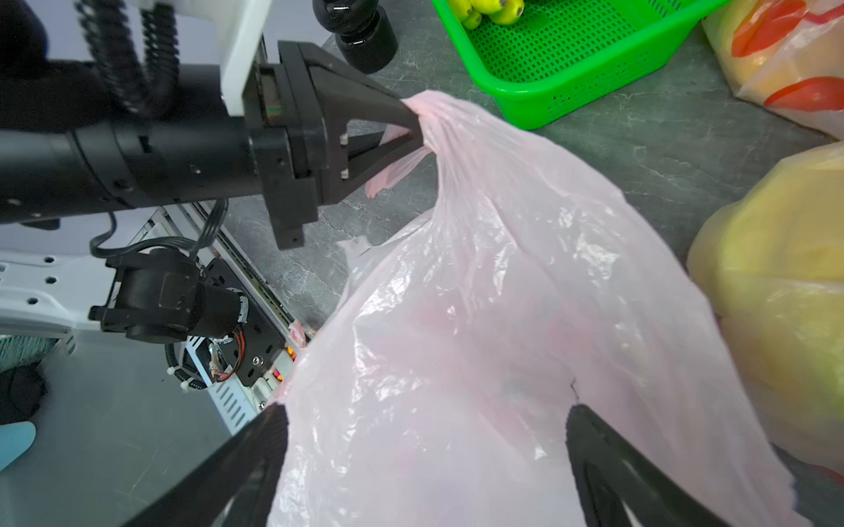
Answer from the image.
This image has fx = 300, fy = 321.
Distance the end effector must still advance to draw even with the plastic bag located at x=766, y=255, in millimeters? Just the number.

114

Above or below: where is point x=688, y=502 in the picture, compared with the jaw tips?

below

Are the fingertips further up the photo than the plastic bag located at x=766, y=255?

no

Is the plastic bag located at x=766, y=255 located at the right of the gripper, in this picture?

yes

